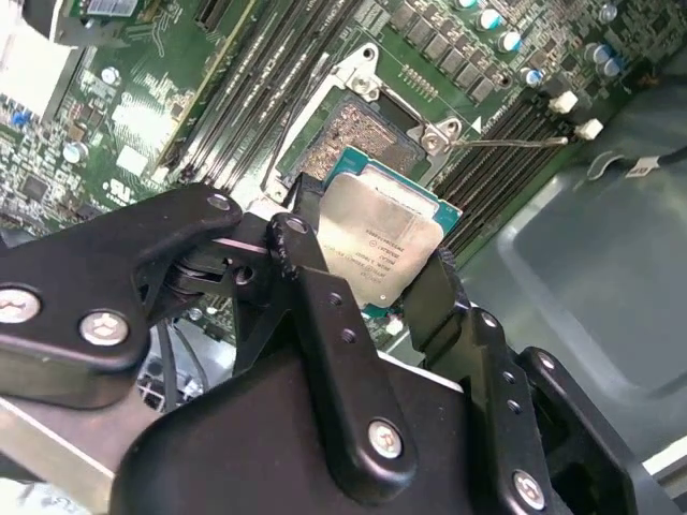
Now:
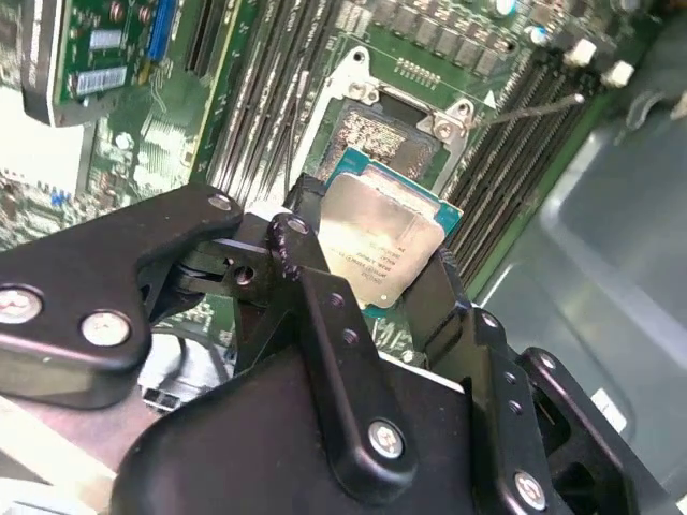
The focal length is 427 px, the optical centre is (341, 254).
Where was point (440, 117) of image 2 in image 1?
[430, 129]
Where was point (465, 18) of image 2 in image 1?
[472, 44]
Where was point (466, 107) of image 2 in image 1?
[455, 126]
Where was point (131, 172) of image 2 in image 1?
[111, 110]
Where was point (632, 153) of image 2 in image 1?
[588, 201]
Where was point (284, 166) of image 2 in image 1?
[273, 142]
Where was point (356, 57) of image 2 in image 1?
[366, 53]
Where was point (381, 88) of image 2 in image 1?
[383, 88]
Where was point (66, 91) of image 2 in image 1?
[77, 6]
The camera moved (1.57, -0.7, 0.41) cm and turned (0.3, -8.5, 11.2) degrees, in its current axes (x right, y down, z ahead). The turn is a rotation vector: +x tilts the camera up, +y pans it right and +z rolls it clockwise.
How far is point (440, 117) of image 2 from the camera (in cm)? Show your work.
Match in image 1: (430, 129)
Lens distortion: small
Without the rotation = (430, 129) rotated by (-0.3, 8.5, -11.2) degrees = (471, 105)
Shift in x = 471 - 440 = 31 px
Pixels from centre = 471 - 341 = 130 px
Depth = (focal length · move right - pixels from centre · move ahead) / shift = (427 · 1.57 - 130 · 0.41) / 31 = (670.39 - 53.3) / 31 = 617.09 / 31 = 19.9 cm
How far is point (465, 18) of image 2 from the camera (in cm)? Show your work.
Match in image 1: (472, 44)
Lens distortion: small
Without the rotation = (472, 44) rotated by (-0.3, 8.5, -11.2) degrees = (498, 7)
Shift in x = 498 - 465 = 33 px
Pixels from centre = 498 - 341 = 157 px
Depth = (focal length · move right - pixels from centre · move ahead) / shift = (427 · 1.57 - 157 · 0.41) / 33 = (670.39 - 64.37) / 33 = 606.02 / 33 = 18.4 cm
